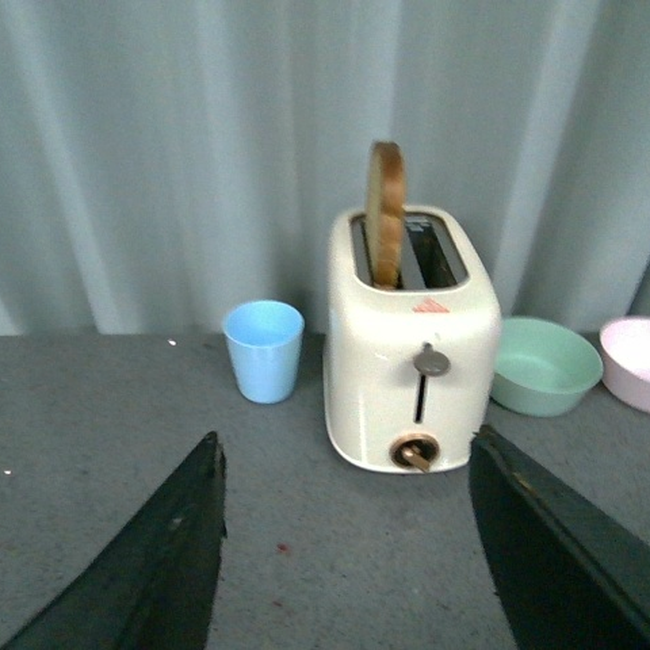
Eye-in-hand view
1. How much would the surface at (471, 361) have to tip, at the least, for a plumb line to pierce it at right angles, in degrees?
86°
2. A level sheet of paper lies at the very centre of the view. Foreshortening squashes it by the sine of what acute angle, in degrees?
34°
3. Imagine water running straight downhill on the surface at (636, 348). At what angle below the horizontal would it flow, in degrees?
46°
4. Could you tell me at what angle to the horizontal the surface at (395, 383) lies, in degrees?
89°
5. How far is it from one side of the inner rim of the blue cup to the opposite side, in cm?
8 centimeters
